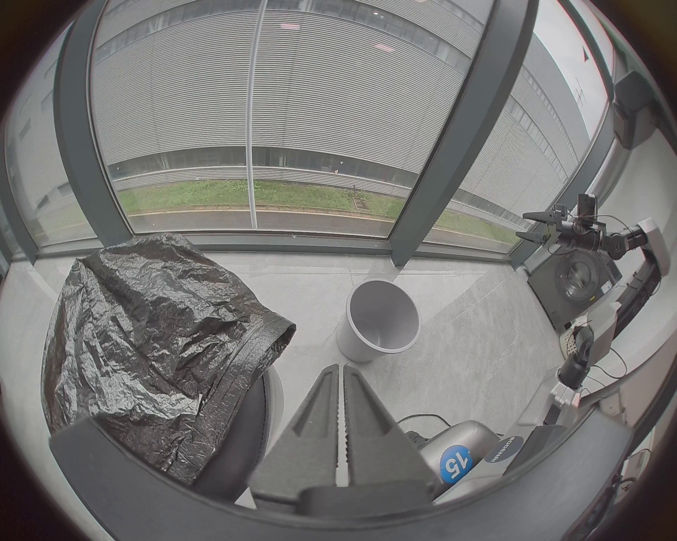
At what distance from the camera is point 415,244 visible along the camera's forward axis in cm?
82.7

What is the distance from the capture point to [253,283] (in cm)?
70.3

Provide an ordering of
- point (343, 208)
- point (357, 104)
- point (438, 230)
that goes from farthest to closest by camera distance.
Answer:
1. point (438, 230)
2. point (343, 208)
3. point (357, 104)

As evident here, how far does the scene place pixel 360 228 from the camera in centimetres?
90.7

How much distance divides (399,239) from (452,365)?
649 mm

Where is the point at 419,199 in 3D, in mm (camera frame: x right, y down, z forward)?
(352, -320, 730)

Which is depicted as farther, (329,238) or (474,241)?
(474,241)

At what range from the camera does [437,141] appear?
57.9 centimetres

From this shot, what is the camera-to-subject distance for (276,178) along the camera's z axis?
62.5cm

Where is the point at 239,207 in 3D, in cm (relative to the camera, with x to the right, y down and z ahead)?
(-41.8, -27.0, 68.9)

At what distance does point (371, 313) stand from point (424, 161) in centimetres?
66.2

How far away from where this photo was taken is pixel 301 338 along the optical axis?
61.1 cm

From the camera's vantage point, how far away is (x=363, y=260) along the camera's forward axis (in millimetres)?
928

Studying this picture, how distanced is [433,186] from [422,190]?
6.5 cm

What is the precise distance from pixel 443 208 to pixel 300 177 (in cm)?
59.3

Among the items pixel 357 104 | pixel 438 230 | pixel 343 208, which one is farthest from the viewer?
pixel 438 230

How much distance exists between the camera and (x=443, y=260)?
1.107 meters

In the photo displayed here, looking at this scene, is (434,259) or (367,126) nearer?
(367,126)

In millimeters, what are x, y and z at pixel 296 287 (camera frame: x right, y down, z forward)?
(-174, 63, 741)

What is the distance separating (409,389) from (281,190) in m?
0.908

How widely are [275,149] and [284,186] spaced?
151mm

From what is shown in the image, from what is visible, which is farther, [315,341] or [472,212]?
[472,212]

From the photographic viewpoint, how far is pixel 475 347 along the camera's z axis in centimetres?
75.2
